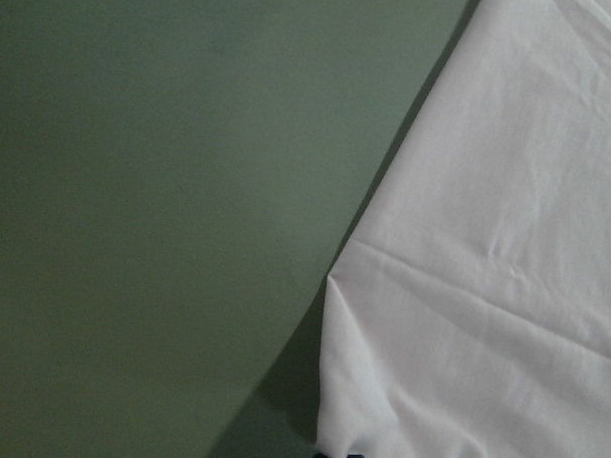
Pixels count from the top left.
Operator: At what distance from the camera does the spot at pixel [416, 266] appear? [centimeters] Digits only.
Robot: 20.5
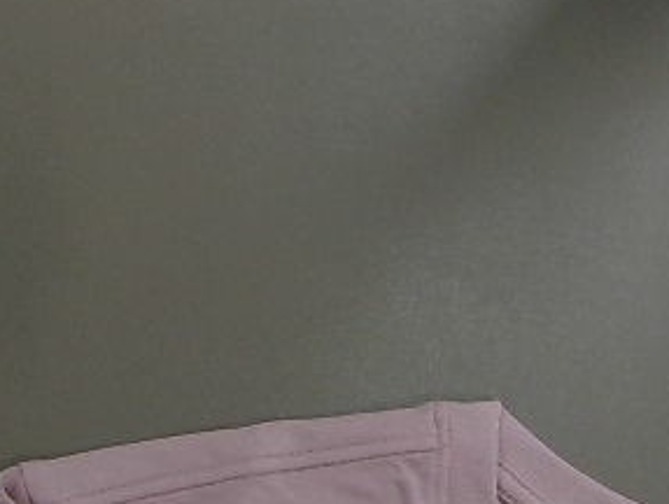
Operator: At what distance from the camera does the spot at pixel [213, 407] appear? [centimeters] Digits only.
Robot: 33.1
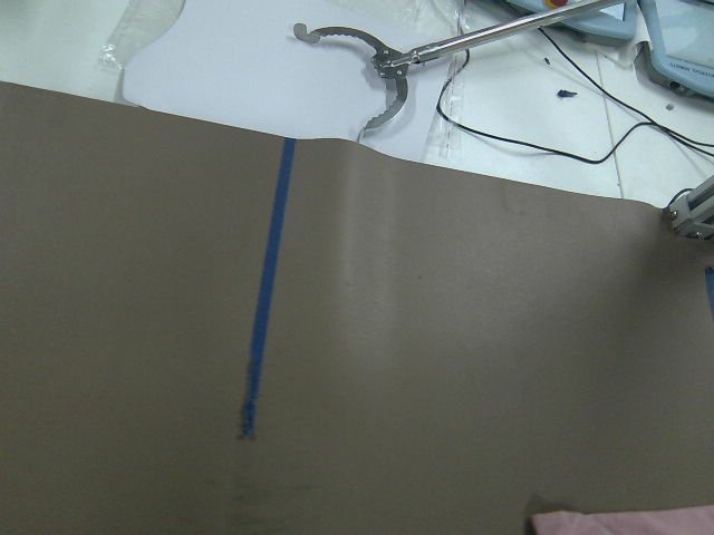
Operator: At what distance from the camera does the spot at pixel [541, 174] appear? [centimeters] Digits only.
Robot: 63.6
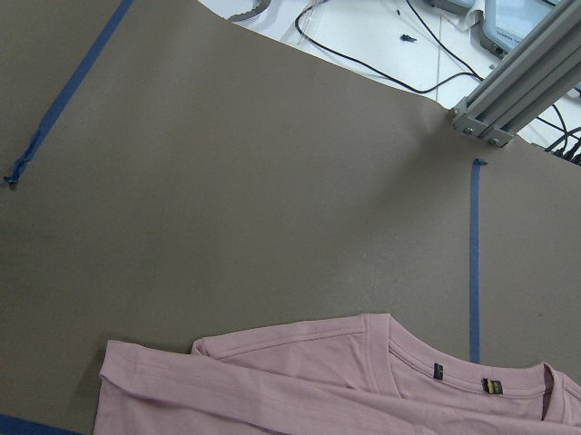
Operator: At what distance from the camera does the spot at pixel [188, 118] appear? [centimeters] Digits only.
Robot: 38.2
